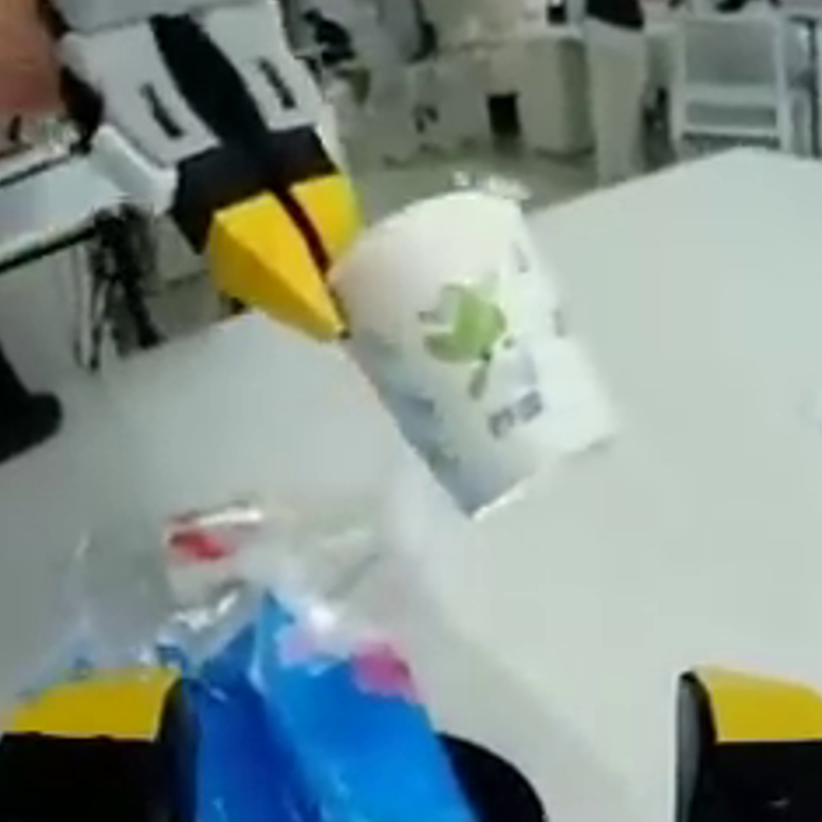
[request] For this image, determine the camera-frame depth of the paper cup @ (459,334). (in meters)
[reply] 0.196 m.
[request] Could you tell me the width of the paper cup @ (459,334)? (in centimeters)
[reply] 5.7 cm.
